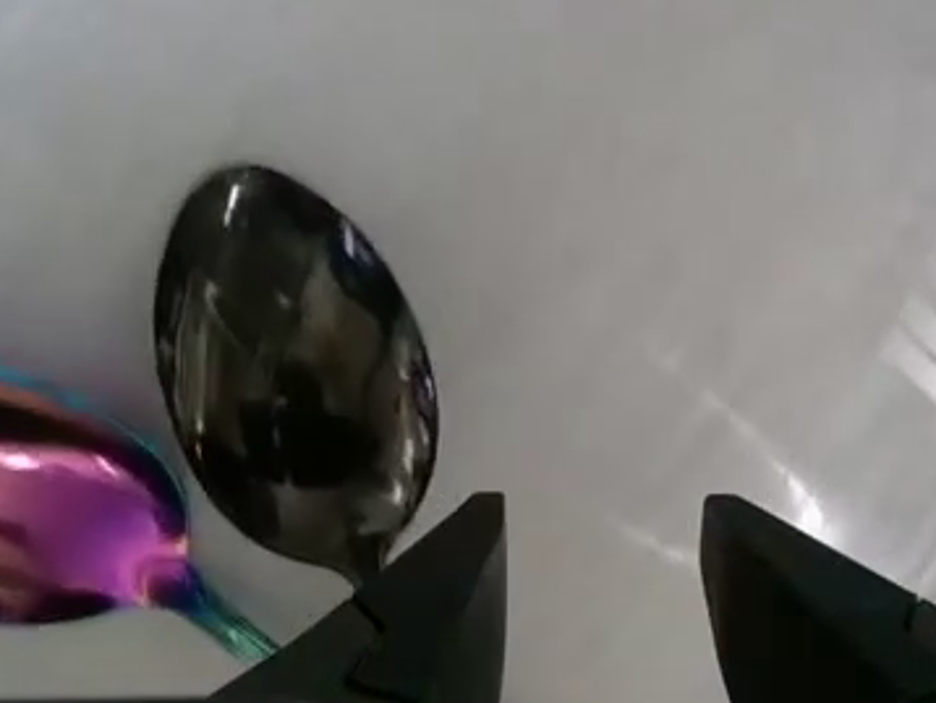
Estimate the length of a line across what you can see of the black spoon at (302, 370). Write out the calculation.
True size ≈ 5.2 cm
Endpoints: (170, 415), (420, 332)
Size in the image = √((420 - 170)² + (415 - 332)²) = 263 px
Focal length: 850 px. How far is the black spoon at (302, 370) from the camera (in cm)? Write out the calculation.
Depth = focal length · true size / size in the image = 850 · 5.2 / 263 = 16.8 cm
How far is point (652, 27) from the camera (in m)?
0.204
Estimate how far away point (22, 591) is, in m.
0.157
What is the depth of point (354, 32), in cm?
17.1
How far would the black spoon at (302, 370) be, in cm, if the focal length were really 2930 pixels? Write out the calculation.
Depth = focal length · true size / size in the image = 2930 · 5.2 / 263 = 57.9 cm
